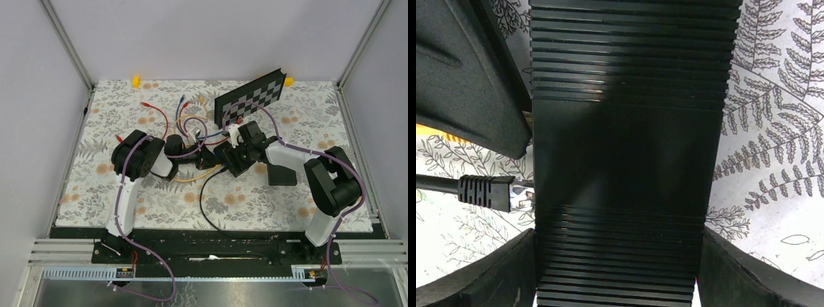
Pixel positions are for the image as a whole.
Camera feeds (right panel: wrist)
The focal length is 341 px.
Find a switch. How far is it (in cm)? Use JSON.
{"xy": [624, 157], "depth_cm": 12.2}
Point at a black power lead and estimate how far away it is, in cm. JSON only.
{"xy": [486, 191], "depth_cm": 13.9}
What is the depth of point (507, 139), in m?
0.123
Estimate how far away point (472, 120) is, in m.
0.119
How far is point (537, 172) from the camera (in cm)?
12.6
